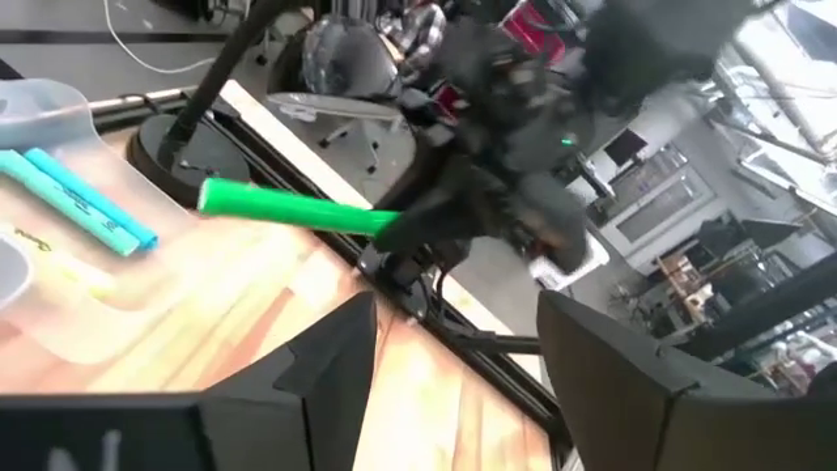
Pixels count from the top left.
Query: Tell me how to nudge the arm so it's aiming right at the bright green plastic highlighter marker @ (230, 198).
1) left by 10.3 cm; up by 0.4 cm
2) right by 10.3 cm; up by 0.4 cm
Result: 1
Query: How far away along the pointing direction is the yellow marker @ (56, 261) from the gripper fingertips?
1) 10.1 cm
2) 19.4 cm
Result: 2
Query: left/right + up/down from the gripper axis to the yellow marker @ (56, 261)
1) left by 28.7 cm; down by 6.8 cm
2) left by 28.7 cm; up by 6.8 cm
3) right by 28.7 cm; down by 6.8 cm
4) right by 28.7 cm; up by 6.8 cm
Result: 1
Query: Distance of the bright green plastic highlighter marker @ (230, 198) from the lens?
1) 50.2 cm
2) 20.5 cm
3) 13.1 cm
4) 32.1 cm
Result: 2
